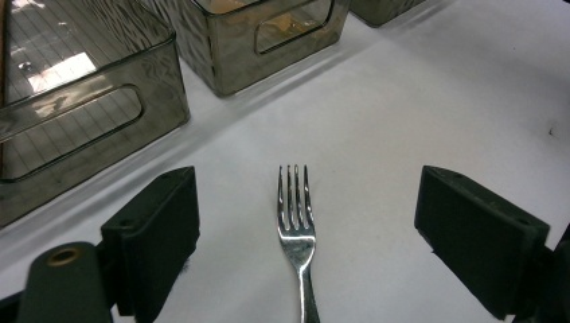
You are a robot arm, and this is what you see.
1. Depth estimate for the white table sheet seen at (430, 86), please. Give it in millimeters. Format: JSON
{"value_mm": 284}
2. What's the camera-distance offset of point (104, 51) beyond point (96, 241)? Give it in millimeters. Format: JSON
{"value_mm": 82}
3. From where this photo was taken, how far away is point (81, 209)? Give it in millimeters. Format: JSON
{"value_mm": 188}
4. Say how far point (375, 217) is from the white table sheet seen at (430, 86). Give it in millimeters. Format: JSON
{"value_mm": 158}
